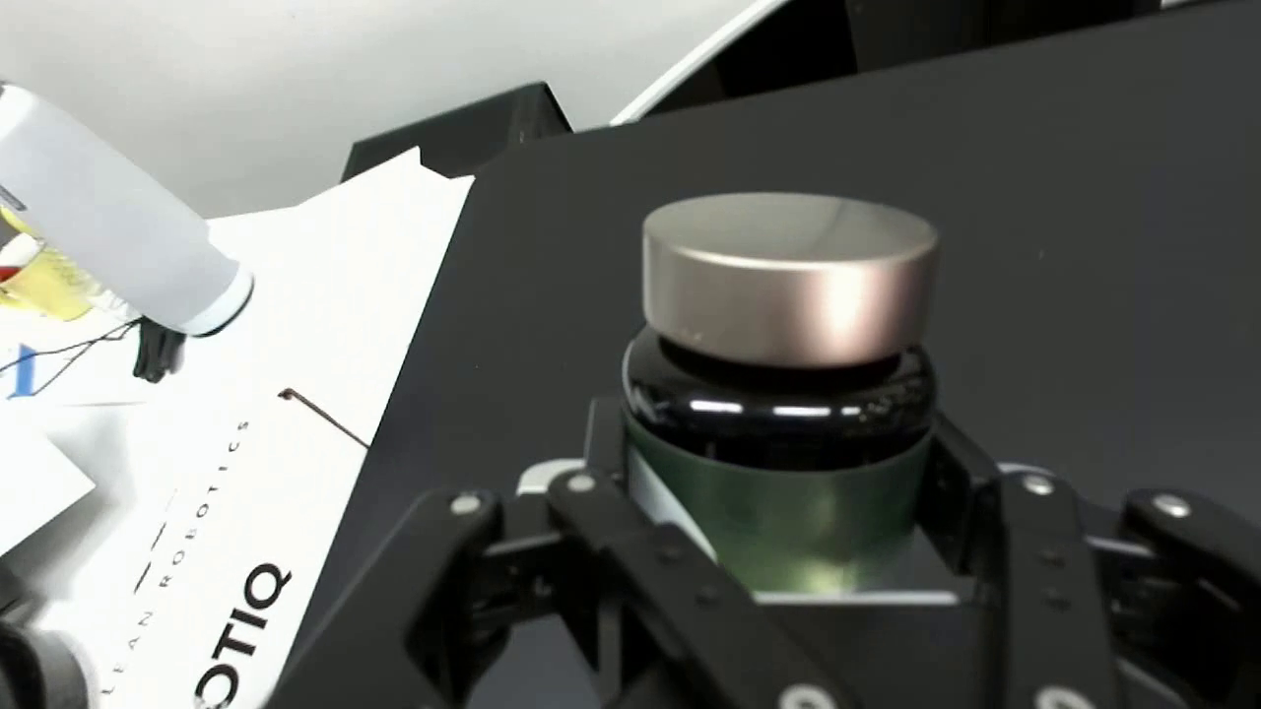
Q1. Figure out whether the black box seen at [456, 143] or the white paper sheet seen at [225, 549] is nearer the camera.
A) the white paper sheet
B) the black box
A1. A

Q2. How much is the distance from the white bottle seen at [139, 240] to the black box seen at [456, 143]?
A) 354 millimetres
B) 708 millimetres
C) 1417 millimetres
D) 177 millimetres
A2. B

